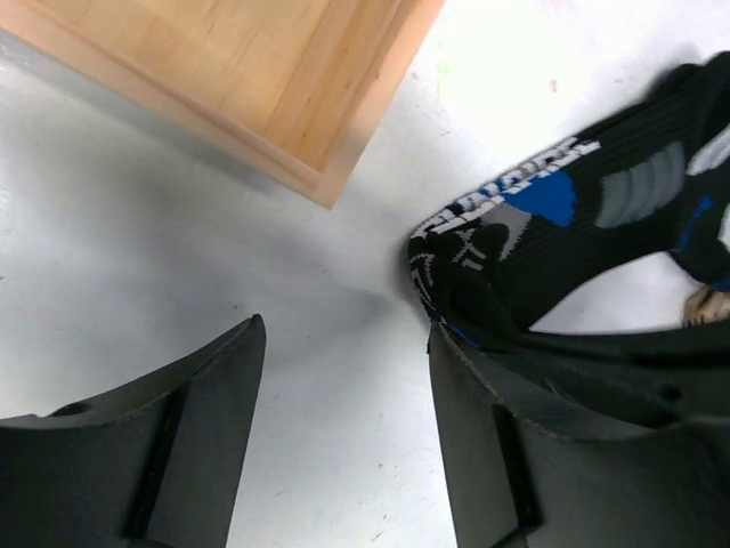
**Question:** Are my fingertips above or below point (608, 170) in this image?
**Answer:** Below.

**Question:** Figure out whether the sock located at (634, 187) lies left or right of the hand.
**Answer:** Right.

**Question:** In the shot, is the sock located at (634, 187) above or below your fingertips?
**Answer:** Above.

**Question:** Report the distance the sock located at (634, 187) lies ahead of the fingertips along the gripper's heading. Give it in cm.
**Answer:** 9.9 centimetres.

